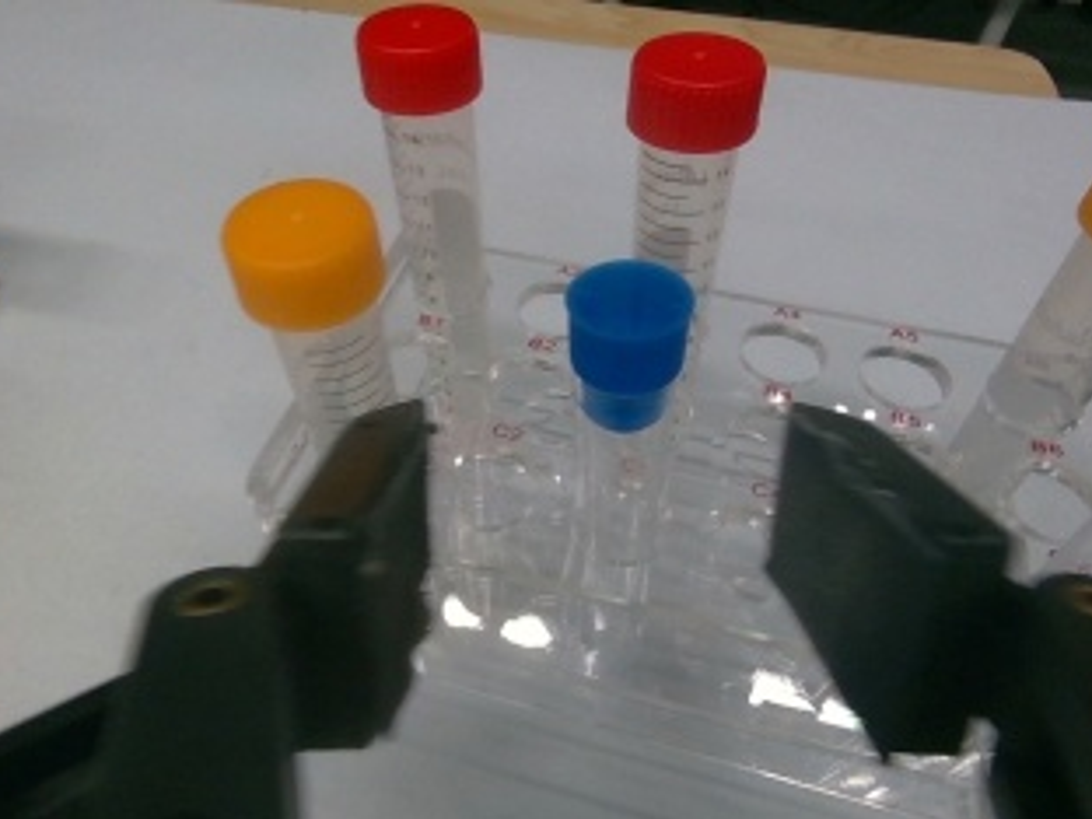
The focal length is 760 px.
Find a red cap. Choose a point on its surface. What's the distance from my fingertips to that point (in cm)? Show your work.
Where the fingertips would meet: pixel (587, 477), depth ≈ 11.2 cm
Red cap: pixel (694, 68), depth ≈ 11.4 cm
Forward = object depth − fingertip depth = 11.4 − 11.2 = 0.2 cm
Right of the fingertips ≈ 1.6 cm
Down from the fingertips ≈ -6.2 cm
Distance = √(forward² + right² + down²) = √(0.2² + 1.6² + (-6.2)²) = 6.4 cm
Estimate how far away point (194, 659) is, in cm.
5.8
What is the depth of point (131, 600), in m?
0.198
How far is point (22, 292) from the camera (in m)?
0.272
